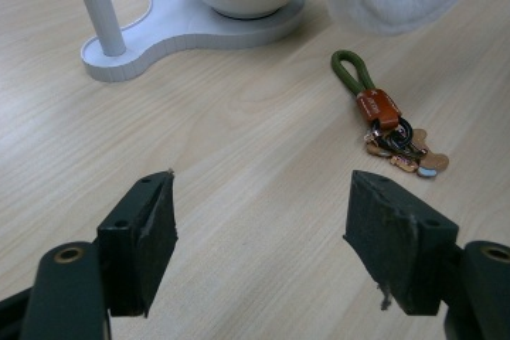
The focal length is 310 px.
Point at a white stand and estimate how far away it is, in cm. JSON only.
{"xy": [180, 24], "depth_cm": 29.5}
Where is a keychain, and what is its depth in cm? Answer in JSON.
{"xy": [395, 143], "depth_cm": 21.2}
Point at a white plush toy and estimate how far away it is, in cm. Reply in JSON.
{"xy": [386, 17], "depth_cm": 19.0}
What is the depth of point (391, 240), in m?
0.078
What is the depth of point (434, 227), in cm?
6.7
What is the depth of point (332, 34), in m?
0.313
